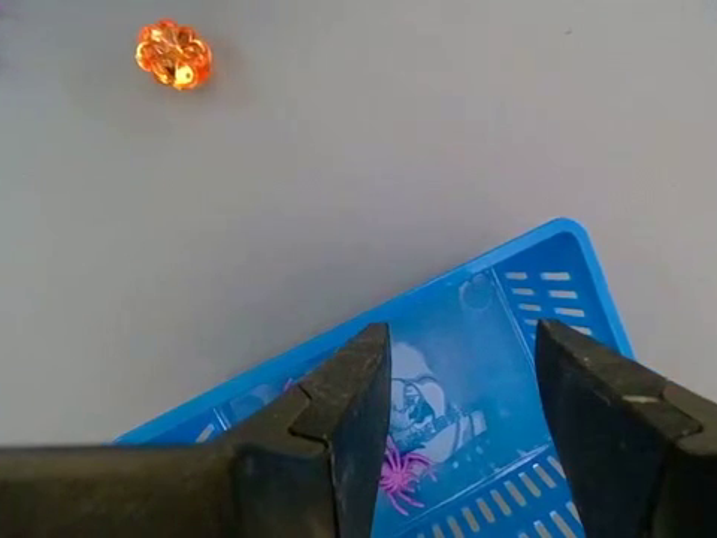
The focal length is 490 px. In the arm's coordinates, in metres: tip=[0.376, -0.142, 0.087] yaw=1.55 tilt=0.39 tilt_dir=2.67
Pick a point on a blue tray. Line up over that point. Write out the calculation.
Blue tray: at (462, 359)
Where the gripper would land: (401, 311)
Error right in the image ≈ 0.026 m
Error up in the image ≈ -0.020 m
Image right, in the arm's axes = (cos(yaw), sin(yaw)) = (cos(1.55), sin(1.55)) = (0.021, 1.000)
Image up, in the arm's axes = (-sin(yaw), cos(yaw)) = (-1.000, 0.021)
Move = error right · image right + error up · image up = 0.026 · (0.021, 1.000) + (-0.020) · (-1.000, 0.021) = (0.021, 0.026) m
Goal = tip + move = (0.376, -0.142) + (0.021, 0.026) = (0.397, -0.116) m
Distance to move = √(0.021² + 0.026²) = 0.033 m
Lined up to begin with (within 0.02 m)? 0.033 ≥ 0.02, so no
